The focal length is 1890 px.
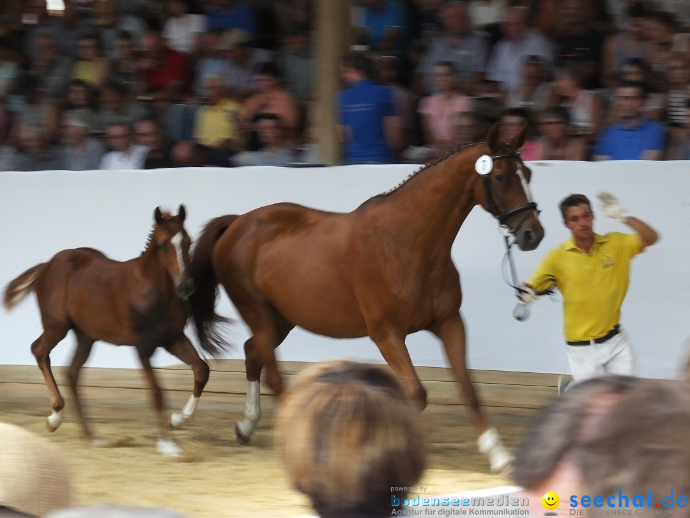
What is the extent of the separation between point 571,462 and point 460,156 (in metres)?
8.05

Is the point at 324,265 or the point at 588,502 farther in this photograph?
the point at 324,265

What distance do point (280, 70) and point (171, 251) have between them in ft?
16.2

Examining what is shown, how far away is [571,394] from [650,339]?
8895mm

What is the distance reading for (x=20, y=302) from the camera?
12.9 m

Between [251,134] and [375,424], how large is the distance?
11.6 metres

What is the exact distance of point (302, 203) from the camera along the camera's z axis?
516 inches

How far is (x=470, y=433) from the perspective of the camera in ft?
40.7

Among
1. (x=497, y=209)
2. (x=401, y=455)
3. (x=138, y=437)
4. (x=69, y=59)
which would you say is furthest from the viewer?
(x=69, y=59)

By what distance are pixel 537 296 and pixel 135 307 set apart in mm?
2603

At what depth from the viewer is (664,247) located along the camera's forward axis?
36.8 feet

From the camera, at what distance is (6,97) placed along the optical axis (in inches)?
689

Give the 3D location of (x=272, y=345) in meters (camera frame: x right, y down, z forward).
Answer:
(-0.47, 0.56, 12.24)

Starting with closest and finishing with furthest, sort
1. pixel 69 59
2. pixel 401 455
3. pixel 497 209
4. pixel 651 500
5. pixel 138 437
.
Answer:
pixel 651 500 < pixel 401 455 < pixel 497 209 < pixel 138 437 < pixel 69 59

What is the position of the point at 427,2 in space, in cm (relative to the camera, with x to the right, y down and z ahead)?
(66, -205, 1509)

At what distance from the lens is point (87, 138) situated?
50.7 feet

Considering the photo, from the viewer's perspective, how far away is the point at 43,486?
298cm

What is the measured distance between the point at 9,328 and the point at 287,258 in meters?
3.42

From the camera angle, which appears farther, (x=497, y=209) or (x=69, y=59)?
(x=69, y=59)

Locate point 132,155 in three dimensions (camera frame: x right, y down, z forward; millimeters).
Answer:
(-1669, -811, 14828)

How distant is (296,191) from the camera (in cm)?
1315

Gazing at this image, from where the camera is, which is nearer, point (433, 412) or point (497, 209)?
point (497, 209)

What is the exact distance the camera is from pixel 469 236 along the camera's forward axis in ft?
40.0
